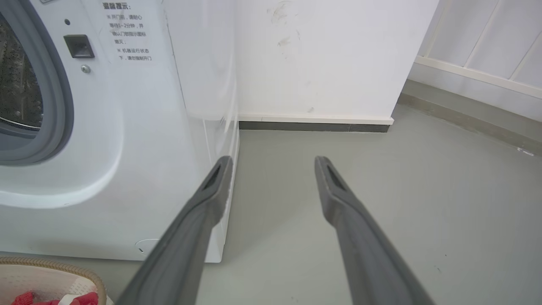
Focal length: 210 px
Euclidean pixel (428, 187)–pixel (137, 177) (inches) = 34
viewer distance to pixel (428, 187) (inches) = 28
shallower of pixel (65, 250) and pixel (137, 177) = pixel (137, 177)
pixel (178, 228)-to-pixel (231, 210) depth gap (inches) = 22
